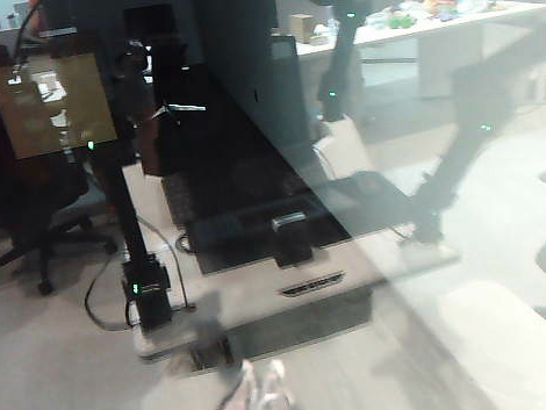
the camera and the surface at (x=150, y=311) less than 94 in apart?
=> yep
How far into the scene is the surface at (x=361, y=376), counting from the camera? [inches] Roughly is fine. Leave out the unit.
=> 36
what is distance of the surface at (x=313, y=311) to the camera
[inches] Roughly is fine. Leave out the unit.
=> 42
